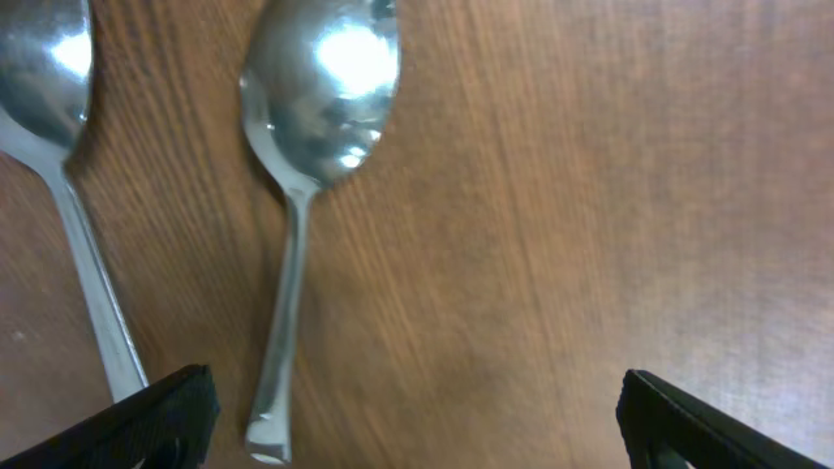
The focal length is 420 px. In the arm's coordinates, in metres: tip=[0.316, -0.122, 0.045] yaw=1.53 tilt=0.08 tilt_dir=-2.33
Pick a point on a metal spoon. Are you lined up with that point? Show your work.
Metal spoon: at (44, 25)
Going straight down, the gripper lands at: (423, 275)
Gap right in the image ≈ -0.111 m
Gap up in the image ≈ 0.078 m
Image right, in the arm's axes = (cos(yaw), sin(yaw)) = (cos(1.53), sin(1.53)) = (0.041, 0.999)
Image up, in the arm's axes = (-sin(yaw), cos(yaw)) = (-0.999, 0.041)
Move = gap right * image right + gap up * image up = -0.111 * (0.041, 0.999) + 0.078 * (-0.999, 0.041) = (-0.082, -0.108) m
Target = tip + move = (0.316, -0.122) + (-0.082, -0.108) = (0.234, -0.230) m
Distance to move = sqrt((-0.082)^2 + (-0.108)^2) = 0.136 m
Lined up (within 0.02 m)? 0.136 >= 0.02, so no
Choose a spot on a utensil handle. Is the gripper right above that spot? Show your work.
Utensil handle: at (123, 365)
Going straight down, the gripper lands at: (423, 275)
Gap right in the image ≈ -0.117 m
Gap up in the image ≈ -0.043 m
Image right, in the arm's axes = (cos(yaw), sin(yaw)) = (cos(1.53), sin(1.53)) = (0.041, 0.999)
Image up, in the arm's axes = (-sin(yaw), cos(yaw)) = (-0.999, 0.041)
Move = gap right * image right + gap up * image up = -0.117 * (0.041, 0.999) + (-0.043) * (-0.999, 0.041) = (0.038, -0.119) m
Target = tip + move = (0.316, -0.122) + (0.038, -0.119) = (0.354, -0.241) m
Distance to move = sqrt(0.038^2 + (-0.119)^2) = 0.125 m
Lined up (within 0.02 m)? 0.125 >= 0.02, so no
